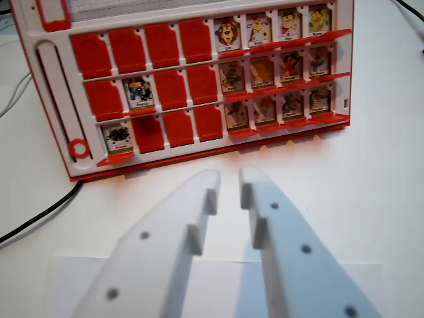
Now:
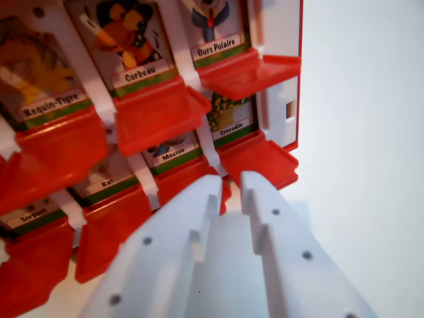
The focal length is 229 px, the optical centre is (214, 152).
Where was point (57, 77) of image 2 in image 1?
[266, 75]
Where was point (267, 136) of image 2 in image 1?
[334, 114]
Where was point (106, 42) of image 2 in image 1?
[283, 66]
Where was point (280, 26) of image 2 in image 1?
[343, 67]
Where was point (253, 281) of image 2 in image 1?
[322, 180]
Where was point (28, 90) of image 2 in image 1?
[257, 77]
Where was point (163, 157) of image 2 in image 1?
[287, 114]
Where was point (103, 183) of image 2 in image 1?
[262, 119]
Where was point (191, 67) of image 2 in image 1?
[308, 77]
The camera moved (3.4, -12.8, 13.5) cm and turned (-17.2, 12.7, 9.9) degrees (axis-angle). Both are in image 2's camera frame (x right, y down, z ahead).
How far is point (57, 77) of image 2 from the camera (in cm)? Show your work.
Same point in image 1: (266, 75)
Lens distortion: small
Without the rotation = (266, 75) rotated by (17.2, -12.7, -9.9) degrees = (196, -15)
Disparity in x = 196 − 57 = 139 px
Pixels from centre = 196 − 214 = -18 px
Depth = (focal length × move right − pixels from centre × move ahead) ÷ disparity = (229 × 3.4 − (-18) × 13.5) ÷ 139 = (778.6 − (-243)) ÷ 139 = 1021.6 ÷ 139 = 7.3 cm
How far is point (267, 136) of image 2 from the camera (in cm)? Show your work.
Same point in image 1: (334, 114)
Lens distortion: small
Without the rotation = (334, 114) rotated by (17.2, -12.7, -9.9) degrees = (270, 27)
Disparity in y = 27 − 136 = -109 px
Pixels from centre = 27 − 152 = -125 px
Depth = (focal length × move down − pixels from centre × move ahead) ÷ disparity = (229 × (-12.8) − (-125) × 13.5) ÷ (-109) = (-2931.2 − (-1687.5)) ÷ (-109) = -1243.7 ÷ (-109) = 11.4 cm
